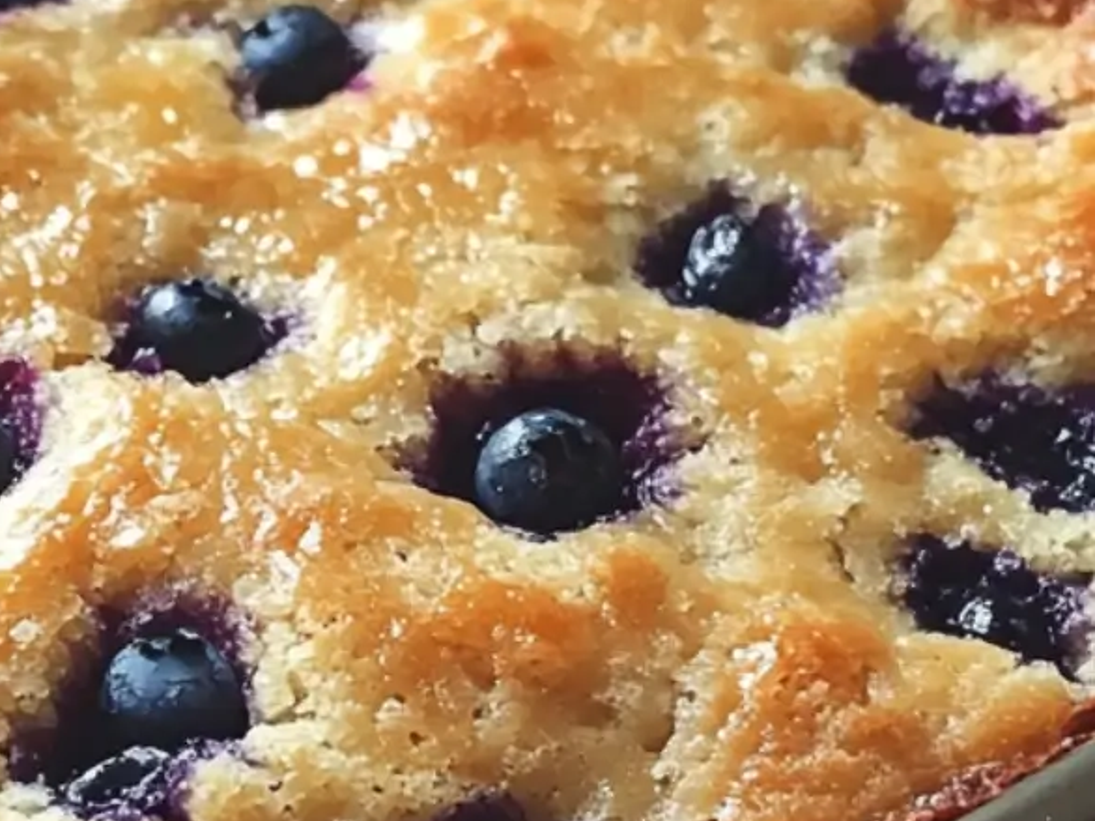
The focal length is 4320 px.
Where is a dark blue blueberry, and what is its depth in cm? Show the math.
Position in the image: (942, 90)
Edge pixels: (851, 57), (1056, 126)
Size in the image = sqrt((1056 - 851)^2 + (126 - 57)^2) = 216 px
Real size: about 2.2 cm
Distance from the camera = focal length * real size / size in the image = 4320 * 2.2 / 216 = 44.0 cm
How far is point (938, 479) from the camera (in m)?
0.391
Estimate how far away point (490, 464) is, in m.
0.386
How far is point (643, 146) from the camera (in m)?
0.418
